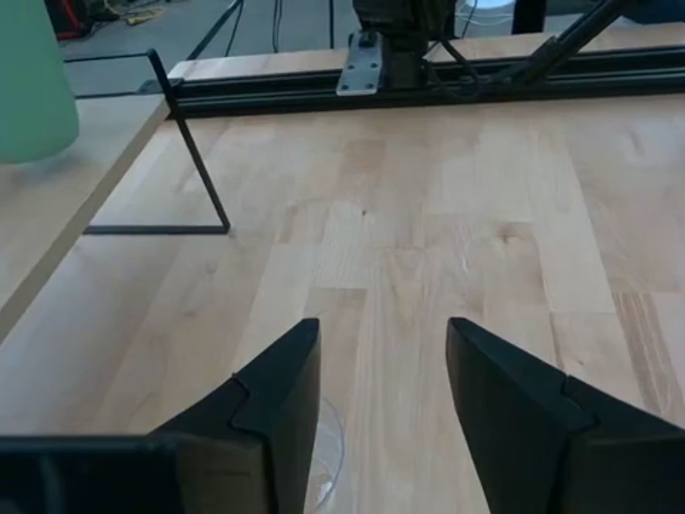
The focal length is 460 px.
Point [281, 219] — depth, in cm? Just the number. 45.9
is point [80, 46] nearer to camera compared to point [12, 339]
Reply YES or NO. NO
Which is the more faraway one, point [156, 447] or point [632, 189]? point [632, 189]
Guess how far point [358, 169] is from the lens. (in cm) Just the number. 49.6
How far is it from point [80, 46] over to point [156, 447], in cm? Just the number. 410.8
